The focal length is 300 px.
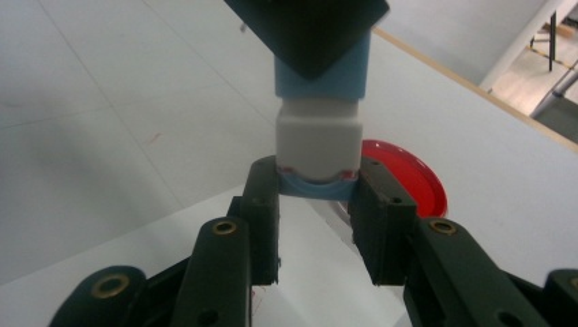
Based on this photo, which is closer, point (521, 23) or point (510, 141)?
point (510, 141)

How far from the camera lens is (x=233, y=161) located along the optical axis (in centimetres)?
18.8

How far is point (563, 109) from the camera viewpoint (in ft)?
4.161

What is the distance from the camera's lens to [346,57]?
0.072m

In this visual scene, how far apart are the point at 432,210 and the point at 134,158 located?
0.182 metres

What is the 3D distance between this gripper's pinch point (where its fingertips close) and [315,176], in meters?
0.028

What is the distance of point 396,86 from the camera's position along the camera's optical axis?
1.088 feet

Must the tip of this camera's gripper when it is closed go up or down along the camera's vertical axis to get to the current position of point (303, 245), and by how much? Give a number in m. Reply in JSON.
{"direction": "down", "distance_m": 0.038}

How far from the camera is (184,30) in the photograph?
29.3cm

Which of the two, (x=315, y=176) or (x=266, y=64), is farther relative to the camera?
(x=266, y=64)

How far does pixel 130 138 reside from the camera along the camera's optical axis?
0.590ft

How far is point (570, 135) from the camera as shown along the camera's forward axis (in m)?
1.292

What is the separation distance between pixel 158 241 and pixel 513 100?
8.448 ft

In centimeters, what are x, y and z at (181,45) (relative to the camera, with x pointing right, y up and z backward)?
(-9.8, 10.8, -27.1)

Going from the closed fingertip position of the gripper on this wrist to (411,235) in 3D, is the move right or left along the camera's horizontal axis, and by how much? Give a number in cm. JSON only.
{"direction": "right", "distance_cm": 2.1}

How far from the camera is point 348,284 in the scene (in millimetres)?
149

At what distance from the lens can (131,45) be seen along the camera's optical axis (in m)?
0.250

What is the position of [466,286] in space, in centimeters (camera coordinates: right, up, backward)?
(3.0, -2.1, -4.9)

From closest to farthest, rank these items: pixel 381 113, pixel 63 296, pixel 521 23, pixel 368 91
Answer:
1. pixel 63 296
2. pixel 381 113
3. pixel 368 91
4. pixel 521 23

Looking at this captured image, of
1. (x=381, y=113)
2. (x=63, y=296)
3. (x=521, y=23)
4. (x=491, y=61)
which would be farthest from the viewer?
(x=491, y=61)

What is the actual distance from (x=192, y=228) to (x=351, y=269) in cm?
8.5

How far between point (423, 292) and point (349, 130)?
0.043 m

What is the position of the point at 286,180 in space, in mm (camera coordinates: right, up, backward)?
(0, -5, -84)

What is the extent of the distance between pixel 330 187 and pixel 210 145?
0.126 metres

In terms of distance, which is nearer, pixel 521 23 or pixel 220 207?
pixel 220 207

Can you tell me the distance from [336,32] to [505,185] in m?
0.253

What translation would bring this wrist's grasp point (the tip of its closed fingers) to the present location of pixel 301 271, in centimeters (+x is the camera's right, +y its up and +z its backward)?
(-0.2, -4.8, -3.5)
